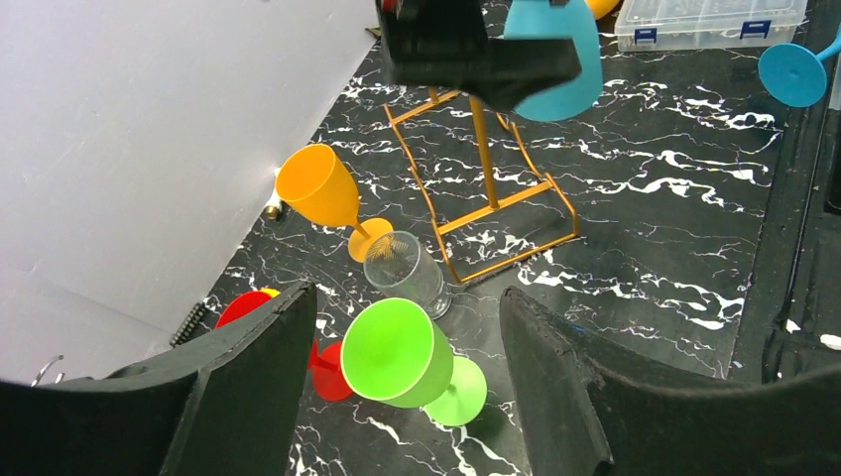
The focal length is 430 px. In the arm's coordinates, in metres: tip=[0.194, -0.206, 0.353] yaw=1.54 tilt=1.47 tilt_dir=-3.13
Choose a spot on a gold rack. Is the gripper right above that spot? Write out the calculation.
Gold rack: at (547, 185)
Where the gripper would land: (545, 440)
Offset right in the picture: about 0.052 m
Offset up in the picture: about 0.274 m
Picture right, in the arm's axes = (cos(yaw), sin(yaw)) = (cos(1.54), sin(1.54)) = (0.031, 1.000)
Picture up, in the arm's axes = (-sin(yaw), cos(yaw)) = (-1.000, 0.031)
Move = offset right * picture right + offset up * picture up = 0.052 * (0.031, 1.000) + 0.274 * (-1.000, 0.031) = (-0.272, 0.060) m
Target = tip + move = (0.194, -0.206) + (-0.272, 0.060) = (-0.078, -0.146) m
Length of the move = sqrt((-0.272)^2 + 0.060^2) = 0.279 m
Lined up (within 0.02 m)? 0.279 >= 0.02, so no
